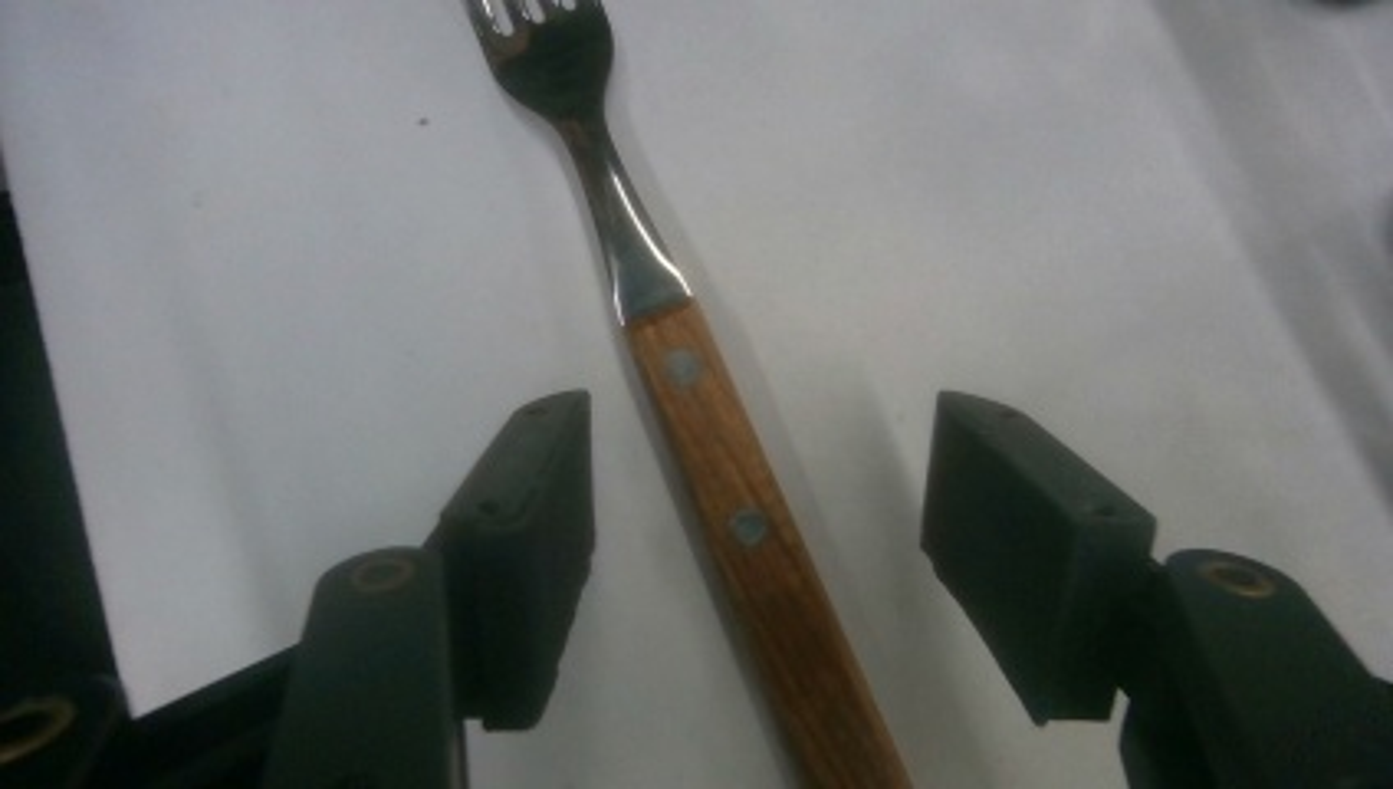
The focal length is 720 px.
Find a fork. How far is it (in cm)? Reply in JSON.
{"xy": [550, 41], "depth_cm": 12.8}
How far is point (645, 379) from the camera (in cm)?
11.6
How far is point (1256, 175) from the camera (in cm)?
12.4
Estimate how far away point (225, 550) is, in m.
0.126
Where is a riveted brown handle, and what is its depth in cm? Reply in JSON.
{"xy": [809, 672], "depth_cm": 10.7}
